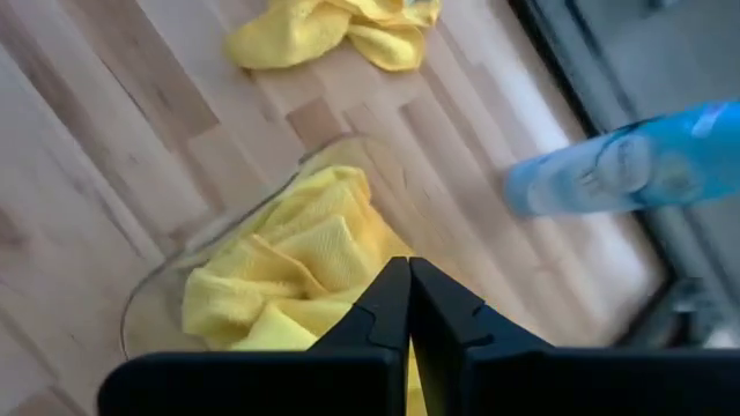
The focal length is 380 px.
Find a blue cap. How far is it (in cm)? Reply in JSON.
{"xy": [524, 187], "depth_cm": 34.4}
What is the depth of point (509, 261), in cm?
36.8
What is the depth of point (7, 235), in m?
0.238
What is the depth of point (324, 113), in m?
0.317
